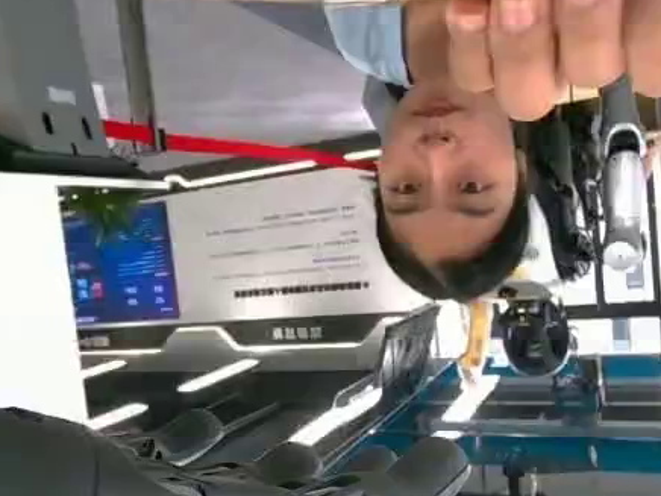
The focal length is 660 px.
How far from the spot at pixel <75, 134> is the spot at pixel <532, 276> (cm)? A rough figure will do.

About 128 centimetres.

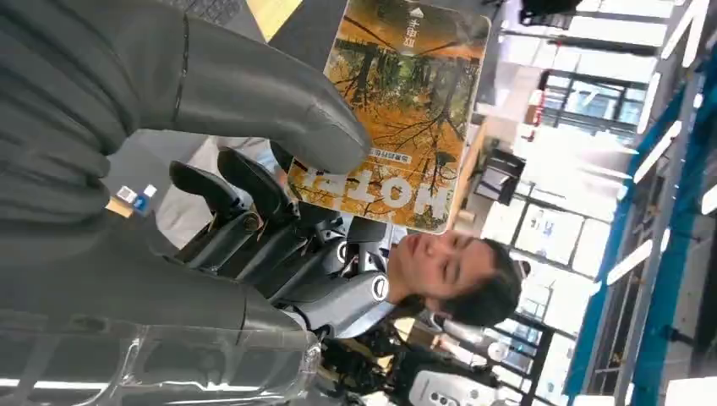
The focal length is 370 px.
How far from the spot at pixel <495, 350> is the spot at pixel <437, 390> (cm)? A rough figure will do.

About 37 centimetres.

